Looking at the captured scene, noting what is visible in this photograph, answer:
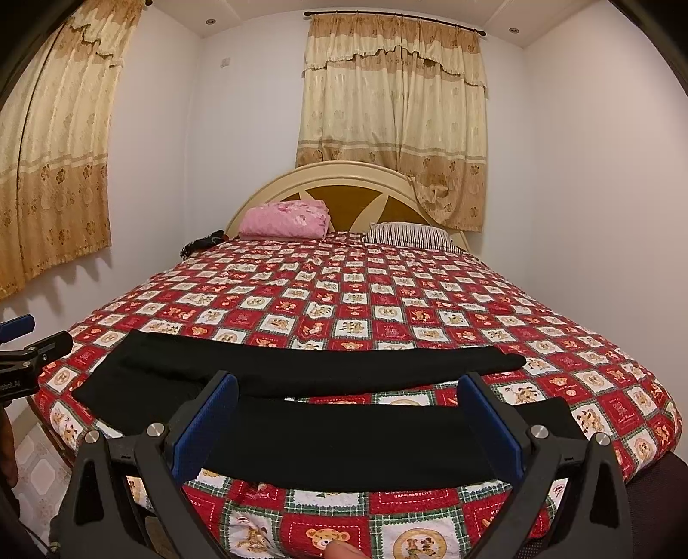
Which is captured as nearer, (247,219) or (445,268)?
(445,268)

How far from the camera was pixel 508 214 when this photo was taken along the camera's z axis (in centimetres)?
177.7

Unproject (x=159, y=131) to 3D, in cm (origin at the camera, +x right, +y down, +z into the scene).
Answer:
(-148.7, -131.0, 141.3)

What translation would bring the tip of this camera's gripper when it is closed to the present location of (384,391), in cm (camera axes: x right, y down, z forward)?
(5.8, 11.1, 25.5)

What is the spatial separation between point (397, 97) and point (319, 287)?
174.7cm

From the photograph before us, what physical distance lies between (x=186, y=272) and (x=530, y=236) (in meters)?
2.421

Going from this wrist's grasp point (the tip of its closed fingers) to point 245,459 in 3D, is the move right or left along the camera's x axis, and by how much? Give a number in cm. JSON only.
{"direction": "left", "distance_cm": 11.9}

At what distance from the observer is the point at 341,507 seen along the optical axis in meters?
0.202

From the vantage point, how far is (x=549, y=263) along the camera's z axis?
5.063 ft

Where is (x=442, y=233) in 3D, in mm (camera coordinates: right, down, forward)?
(636, -406, 1617)

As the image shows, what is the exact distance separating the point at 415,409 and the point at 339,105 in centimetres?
207.1

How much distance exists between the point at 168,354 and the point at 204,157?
84.23 inches

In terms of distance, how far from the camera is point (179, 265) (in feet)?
3.428

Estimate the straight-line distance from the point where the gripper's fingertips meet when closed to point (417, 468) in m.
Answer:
0.204

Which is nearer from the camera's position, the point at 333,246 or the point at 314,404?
the point at 314,404

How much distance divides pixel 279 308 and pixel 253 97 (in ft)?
6.684

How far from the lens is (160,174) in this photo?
62.26 inches

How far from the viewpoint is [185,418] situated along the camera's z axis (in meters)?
0.074

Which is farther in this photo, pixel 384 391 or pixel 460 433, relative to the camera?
pixel 384 391

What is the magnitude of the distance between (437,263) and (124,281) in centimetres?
202.4

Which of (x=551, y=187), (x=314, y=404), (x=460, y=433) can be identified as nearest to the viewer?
(x=460, y=433)

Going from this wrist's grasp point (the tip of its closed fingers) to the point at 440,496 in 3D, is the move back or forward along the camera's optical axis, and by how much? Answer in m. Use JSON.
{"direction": "forward", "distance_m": 0.072}

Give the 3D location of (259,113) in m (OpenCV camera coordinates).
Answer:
(-0.705, -1.489, 1.710)

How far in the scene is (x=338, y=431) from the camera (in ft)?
0.981

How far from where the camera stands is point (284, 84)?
161.1cm

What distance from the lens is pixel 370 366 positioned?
0.436 metres

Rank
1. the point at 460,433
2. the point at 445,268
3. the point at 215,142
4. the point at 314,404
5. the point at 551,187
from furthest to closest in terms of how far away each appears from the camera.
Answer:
the point at 215,142 > the point at 551,187 > the point at 445,268 > the point at 314,404 > the point at 460,433
